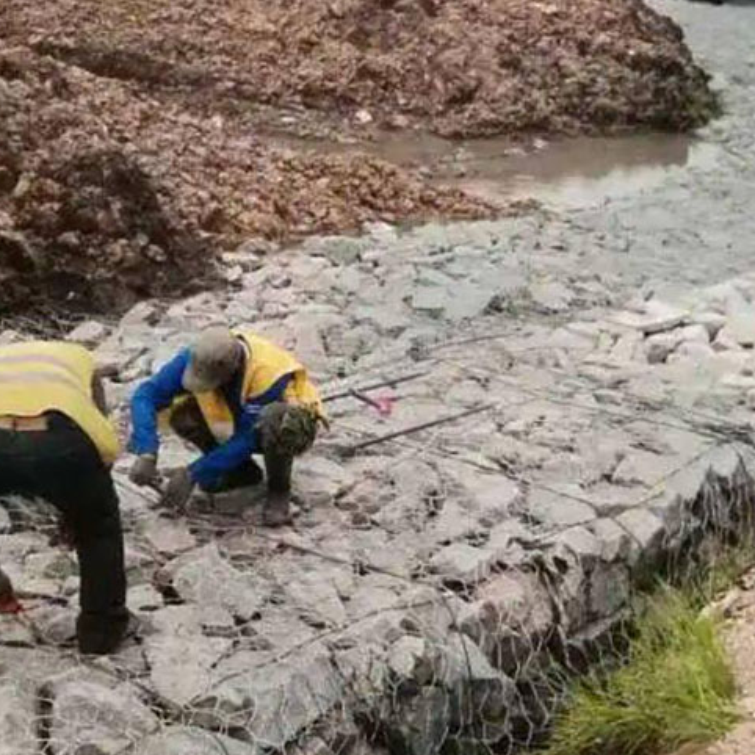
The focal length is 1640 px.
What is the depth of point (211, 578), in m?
6.480
